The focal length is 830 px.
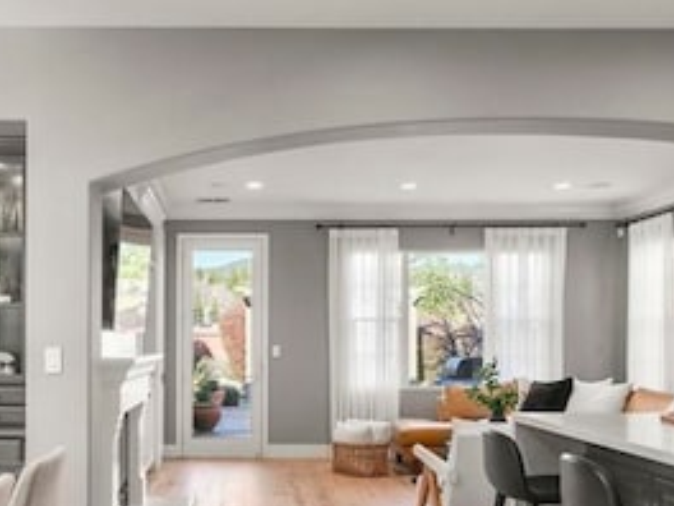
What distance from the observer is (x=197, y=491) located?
21.3ft

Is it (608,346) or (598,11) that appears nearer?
(598,11)

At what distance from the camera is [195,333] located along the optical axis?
339 inches

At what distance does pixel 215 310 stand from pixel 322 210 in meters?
1.53

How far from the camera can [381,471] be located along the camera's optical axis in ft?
24.9

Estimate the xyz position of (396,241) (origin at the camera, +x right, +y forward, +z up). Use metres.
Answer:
(0.59, 8.87, 0.10)

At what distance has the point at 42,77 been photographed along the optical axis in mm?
3932

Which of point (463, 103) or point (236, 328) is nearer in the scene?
point (463, 103)

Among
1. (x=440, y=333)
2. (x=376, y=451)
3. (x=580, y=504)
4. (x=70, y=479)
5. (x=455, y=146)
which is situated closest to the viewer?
(x=580, y=504)

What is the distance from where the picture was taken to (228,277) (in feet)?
28.8

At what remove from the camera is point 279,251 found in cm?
878

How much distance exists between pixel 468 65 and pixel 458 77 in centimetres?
8

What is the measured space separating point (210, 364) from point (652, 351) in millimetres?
4308

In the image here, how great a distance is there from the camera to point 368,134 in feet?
14.1

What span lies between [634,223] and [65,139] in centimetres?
642

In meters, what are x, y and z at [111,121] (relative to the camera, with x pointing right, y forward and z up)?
(-1.09, 3.96, 0.62)

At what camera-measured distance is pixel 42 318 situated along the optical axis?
3831mm

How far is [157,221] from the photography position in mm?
8015

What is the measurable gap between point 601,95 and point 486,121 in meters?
0.53

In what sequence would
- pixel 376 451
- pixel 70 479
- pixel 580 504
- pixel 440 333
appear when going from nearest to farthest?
pixel 580 504, pixel 70 479, pixel 376 451, pixel 440 333

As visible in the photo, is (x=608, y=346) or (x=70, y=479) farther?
(x=608, y=346)

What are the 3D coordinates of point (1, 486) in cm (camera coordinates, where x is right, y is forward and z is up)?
(-82, 191, -57)

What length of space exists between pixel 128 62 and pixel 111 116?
0.89 ft
